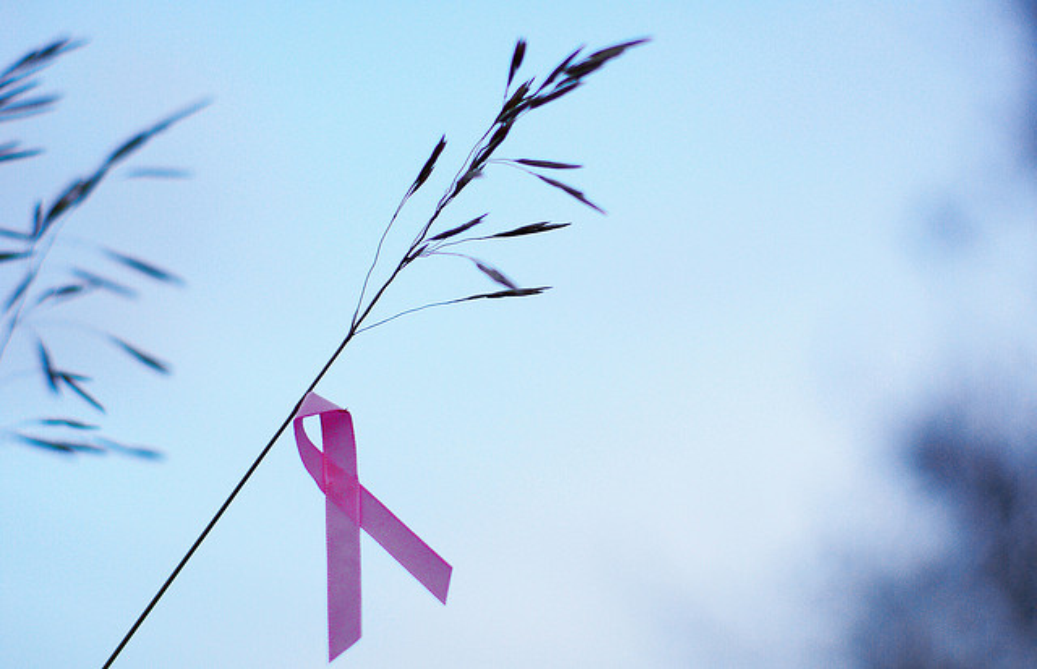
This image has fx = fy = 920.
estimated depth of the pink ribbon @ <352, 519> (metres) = 0.291
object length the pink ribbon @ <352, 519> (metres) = 0.078
